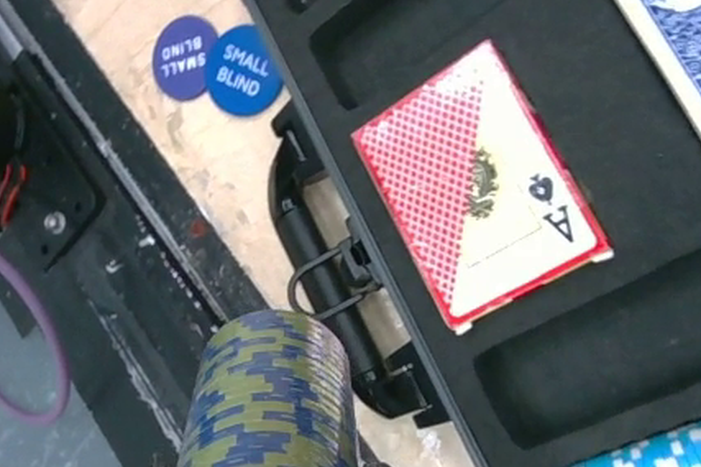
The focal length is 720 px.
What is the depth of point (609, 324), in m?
0.276
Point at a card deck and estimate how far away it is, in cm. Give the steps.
Location: (490, 209)
Endpoints: (425, 85), (531, 289)
Apparent span = √((531 − 425)² + (289 − 85)²) = 230 px
Real span ≈ 8.9 cm
Distance from the camera = focal length × real span / apparent span = 720 × 8.9 / 230 = 27.9 cm
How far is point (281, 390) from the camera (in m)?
0.149
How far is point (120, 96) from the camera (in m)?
0.440
